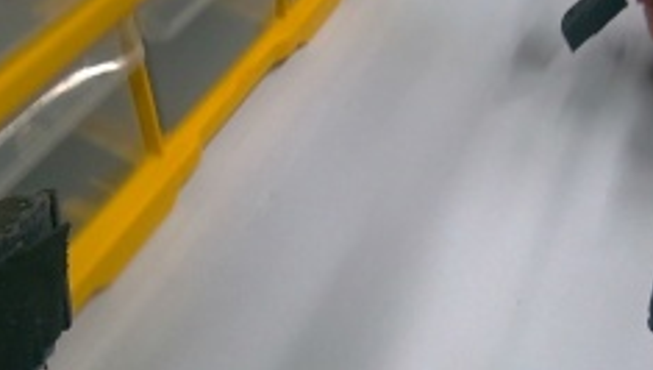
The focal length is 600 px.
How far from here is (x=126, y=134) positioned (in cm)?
25.5

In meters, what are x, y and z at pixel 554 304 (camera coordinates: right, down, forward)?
(0.102, 0.054, 0.276)

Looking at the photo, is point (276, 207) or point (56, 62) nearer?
point (56, 62)

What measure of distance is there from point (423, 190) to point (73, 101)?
17.8 centimetres

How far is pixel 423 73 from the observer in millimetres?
369

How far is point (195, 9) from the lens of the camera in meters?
0.241

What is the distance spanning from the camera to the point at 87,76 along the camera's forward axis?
206 mm

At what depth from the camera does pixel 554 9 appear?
41.5 cm

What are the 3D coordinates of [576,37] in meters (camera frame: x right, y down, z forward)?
(0.139, -0.082, 0.338)

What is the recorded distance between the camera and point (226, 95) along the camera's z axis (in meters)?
0.313

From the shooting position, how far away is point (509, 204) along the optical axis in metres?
0.310

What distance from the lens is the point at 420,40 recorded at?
38.9 cm

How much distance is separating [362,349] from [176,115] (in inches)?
5.41

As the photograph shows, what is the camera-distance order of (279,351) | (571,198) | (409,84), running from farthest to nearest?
(409,84), (571,198), (279,351)

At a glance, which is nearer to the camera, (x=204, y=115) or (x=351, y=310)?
(x=351, y=310)

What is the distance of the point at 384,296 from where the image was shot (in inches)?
10.76

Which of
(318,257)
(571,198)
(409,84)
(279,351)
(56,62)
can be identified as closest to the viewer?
(56,62)

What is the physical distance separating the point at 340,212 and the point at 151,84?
0.110m

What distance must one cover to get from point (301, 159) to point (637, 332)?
0.177 metres

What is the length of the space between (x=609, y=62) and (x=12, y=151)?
0.347 metres

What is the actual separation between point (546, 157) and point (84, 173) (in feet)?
0.773

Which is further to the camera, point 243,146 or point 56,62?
point 243,146

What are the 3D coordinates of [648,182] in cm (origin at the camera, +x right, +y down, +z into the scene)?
(17.0, -0.2, 32.3)
